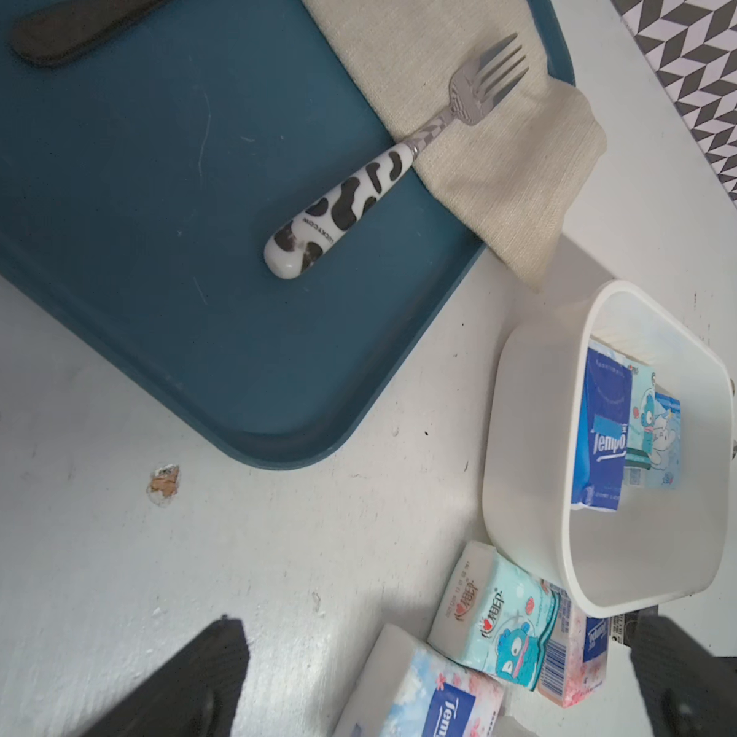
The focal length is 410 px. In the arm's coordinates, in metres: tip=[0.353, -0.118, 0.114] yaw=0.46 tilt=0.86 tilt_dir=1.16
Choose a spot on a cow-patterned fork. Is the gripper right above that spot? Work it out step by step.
Cow-patterned fork: at (370, 185)
Spot straight below the gripper: (258, 530)
Error right in the picture: about 0.037 m
Error up in the picture: about 0.135 m
Picture right, in the arm's axes = (cos(yaw), sin(yaw)) = (cos(0.46), sin(0.46)) = (0.896, 0.444)
Picture up, in the arm's axes = (-sin(yaw), cos(yaw)) = (-0.444, 0.896)
Move = error right * picture right + error up * picture up = 0.037 * (0.896, 0.444) + 0.135 * (-0.444, 0.896) = (-0.027, 0.137) m
New position = tip + move = (0.353, -0.118) + (-0.027, 0.137) = (0.326, 0.019) m
Length of the move = sqrt((-0.027)^2 + 0.137^2) = 0.140 m
Lined up (within 0.02 m)? 0.140 >= 0.02, so no
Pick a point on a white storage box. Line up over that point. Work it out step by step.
White storage box: at (530, 447)
Spot straight below the gripper: (258, 530)
Error right in the picture: about 0.126 m
Error up in the picture: about 0.026 m
Picture right, in the arm's axes = (cos(yaw), sin(yaw)) = (cos(0.46), sin(0.46)) = (0.896, 0.444)
Picture up, in the arm's axes = (-sin(yaw), cos(yaw)) = (-0.444, 0.896)
Move = error right * picture right + error up * picture up = 0.126 * (0.896, 0.444) + 0.026 * (-0.444, 0.896) = (0.101, 0.079) m
New position = tip + move = (0.353, -0.118) + (0.101, 0.079) = (0.454, -0.039) m
Length of the move = sqrt(0.101^2 + 0.079^2) = 0.128 m
Already lined up (within 0.02 m)? 0.128 >= 0.02, so no
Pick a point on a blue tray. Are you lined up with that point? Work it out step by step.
Blue tray: at (115, 223)
Spot straight below the gripper: (258, 530)
Error right in the picture: about -0.050 m
Error up in the picture: about 0.103 m
Picture right, in the arm's axes = (cos(yaw), sin(yaw)) = (cos(0.46), sin(0.46)) = (0.896, 0.444)
Picture up, in the arm's axes = (-sin(yaw), cos(yaw)) = (-0.444, 0.896)
Move = error right * picture right + error up * picture up = -0.050 * (0.896, 0.444) + 0.103 * (-0.444, 0.896) = (-0.091, 0.070) m
New position = tip + move = (0.353, -0.118) + (-0.091, 0.070) = (0.262, -0.048) m
Length of the move = sqrt((-0.091)^2 + 0.070^2) = 0.115 m
Lined up (within 0.02 m)? 0.115 >= 0.02, so no
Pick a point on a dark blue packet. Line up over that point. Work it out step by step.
Dark blue packet: at (602, 433)
Spot straight below the gripper: (258, 530)
Error right in the picture: about 0.163 m
Error up in the picture: about 0.032 m
Picture right, in the arm's axes = (cos(yaw), sin(yaw)) = (cos(0.46), sin(0.46)) = (0.896, 0.444)
Picture up, in the arm's axes = (-sin(yaw), cos(yaw)) = (-0.444, 0.896)
Move = error right * picture right + error up * picture up = 0.163 * (0.896, 0.444) + 0.032 * (-0.444, 0.896) = (0.132, 0.101) m
New position = tip + move = (0.353, -0.118) + (0.132, 0.101) = (0.485, -0.017) m
Length of the move = sqrt(0.132^2 + 0.101^2) = 0.166 m
Already lined up (within 0.02 m)? 0.166 >= 0.02, so no
